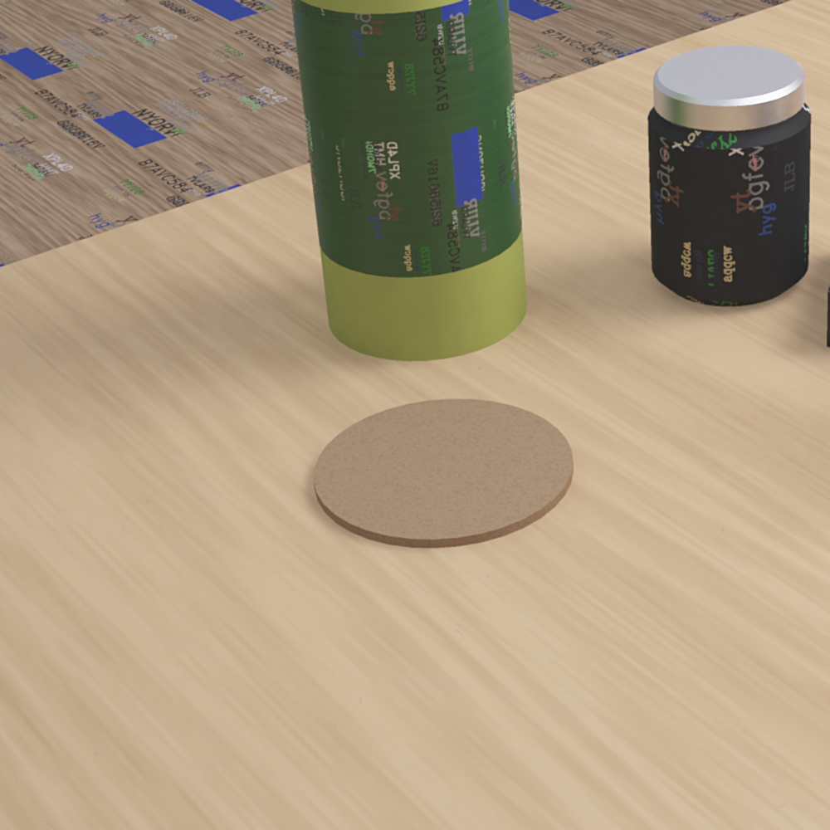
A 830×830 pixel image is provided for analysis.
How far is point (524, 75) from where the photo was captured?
301.5 cm

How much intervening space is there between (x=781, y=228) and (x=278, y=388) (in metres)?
0.223

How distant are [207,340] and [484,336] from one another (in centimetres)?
12.4

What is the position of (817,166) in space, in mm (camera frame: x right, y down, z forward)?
(196, -121, 1038)

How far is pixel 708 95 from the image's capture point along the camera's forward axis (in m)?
0.879

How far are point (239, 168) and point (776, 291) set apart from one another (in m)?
1.957

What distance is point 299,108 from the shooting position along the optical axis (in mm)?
2978

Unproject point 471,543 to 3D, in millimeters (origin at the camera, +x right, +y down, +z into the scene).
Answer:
(21, 47, 785)

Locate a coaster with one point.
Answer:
[443,473]

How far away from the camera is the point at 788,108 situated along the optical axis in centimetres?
88.3

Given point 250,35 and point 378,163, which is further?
point 250,35

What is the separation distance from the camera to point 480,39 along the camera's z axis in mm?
845

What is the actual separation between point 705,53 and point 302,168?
24.9 centimetres

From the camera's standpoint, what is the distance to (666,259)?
0.924m

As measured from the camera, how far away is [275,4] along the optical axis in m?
3.345

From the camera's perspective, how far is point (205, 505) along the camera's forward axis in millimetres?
822

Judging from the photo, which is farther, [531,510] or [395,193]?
[395,193]

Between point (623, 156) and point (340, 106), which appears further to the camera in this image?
point (623, 156)
